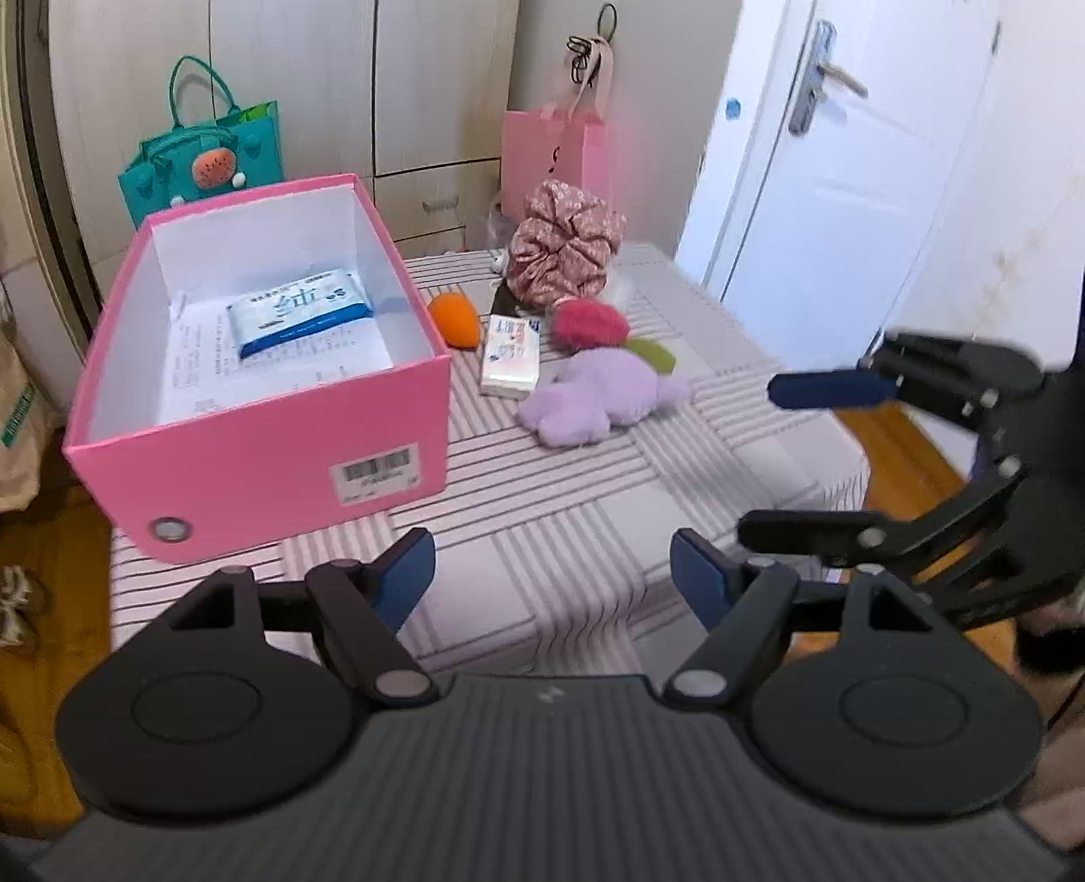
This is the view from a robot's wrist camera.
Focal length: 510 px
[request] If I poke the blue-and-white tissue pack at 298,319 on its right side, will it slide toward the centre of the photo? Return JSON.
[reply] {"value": "no"}
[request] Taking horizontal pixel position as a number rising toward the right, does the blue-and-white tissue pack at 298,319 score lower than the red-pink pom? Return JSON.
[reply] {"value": "yes"}
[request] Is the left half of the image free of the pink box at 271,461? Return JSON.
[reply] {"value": "no"}
